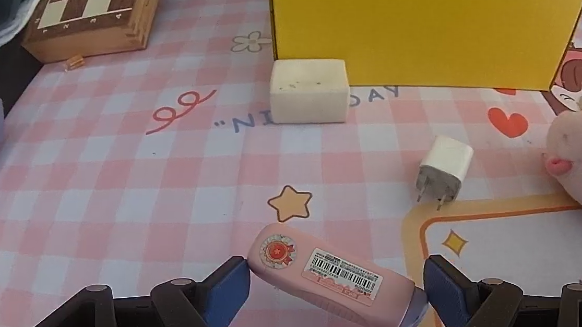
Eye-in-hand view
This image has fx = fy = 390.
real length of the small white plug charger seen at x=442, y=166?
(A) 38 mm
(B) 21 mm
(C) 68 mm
(A)
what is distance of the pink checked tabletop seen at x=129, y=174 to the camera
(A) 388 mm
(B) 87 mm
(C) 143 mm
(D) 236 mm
(D)
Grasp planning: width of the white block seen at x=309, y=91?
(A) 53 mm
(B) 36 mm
(A)
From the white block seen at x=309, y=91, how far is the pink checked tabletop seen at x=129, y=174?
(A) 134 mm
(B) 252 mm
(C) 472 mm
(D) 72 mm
(A)
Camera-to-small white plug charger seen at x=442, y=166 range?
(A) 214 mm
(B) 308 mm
(A)
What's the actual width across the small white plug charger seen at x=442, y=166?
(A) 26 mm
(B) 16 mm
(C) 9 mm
(A)
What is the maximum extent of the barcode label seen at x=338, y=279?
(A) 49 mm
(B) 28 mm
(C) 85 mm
(B)
